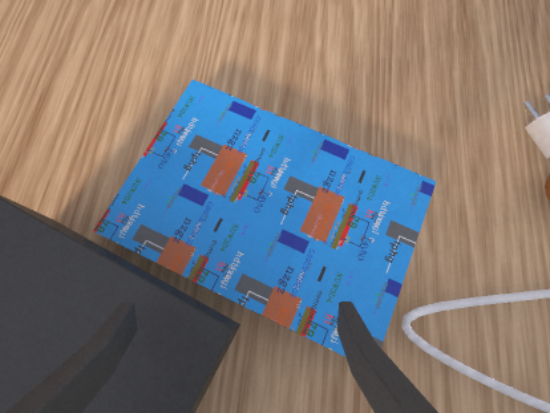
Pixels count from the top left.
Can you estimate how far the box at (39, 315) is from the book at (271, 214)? 13.4 cm
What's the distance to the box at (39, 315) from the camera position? 15.0 cm
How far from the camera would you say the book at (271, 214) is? 22.1 cm
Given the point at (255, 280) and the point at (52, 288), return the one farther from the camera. the point at (255, 280)
